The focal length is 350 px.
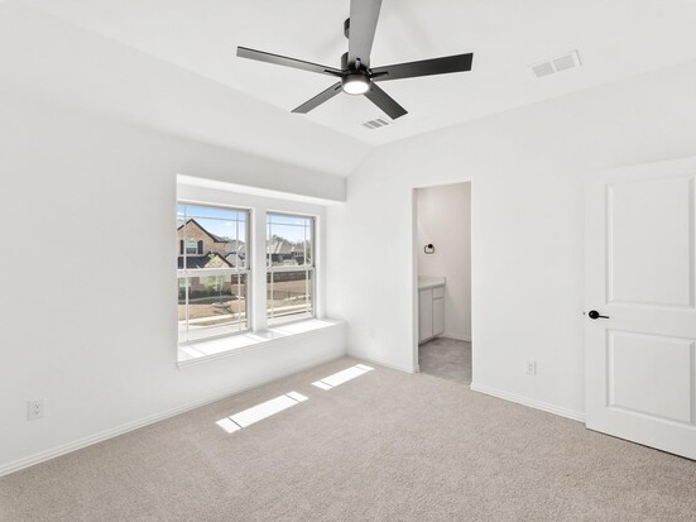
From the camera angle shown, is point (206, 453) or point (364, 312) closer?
point (206, 453)

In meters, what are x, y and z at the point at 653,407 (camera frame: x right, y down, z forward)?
(2.17, 1.04, 2.38)

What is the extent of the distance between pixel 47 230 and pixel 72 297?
497 mm

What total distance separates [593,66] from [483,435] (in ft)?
9.31

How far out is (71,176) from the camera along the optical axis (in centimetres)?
262

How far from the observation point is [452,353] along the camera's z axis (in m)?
4.80

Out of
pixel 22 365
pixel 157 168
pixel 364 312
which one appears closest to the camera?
pixel 22 365

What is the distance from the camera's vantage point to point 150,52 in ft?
7.78

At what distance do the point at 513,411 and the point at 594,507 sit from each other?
3.82 feet

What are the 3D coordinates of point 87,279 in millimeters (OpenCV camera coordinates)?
(-1937, 143, 2696)

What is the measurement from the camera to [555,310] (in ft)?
9.78

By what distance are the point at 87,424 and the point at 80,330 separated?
70cm

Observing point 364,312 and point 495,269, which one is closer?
point 495,269

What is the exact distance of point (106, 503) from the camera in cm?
204

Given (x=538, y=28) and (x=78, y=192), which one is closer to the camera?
(x=538, y=28)

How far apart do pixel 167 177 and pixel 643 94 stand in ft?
12.7

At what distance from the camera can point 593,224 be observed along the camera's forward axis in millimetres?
2635

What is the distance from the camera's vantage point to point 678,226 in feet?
7.48

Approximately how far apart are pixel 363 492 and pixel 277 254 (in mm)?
3082

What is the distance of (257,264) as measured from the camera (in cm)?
427

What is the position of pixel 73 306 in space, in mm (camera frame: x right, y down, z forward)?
(-1992, 333, 2635)

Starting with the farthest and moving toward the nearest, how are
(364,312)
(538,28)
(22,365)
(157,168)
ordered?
(364,312)
(157,168)
(22,365)
(538,28)

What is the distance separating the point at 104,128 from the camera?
2.77 metres
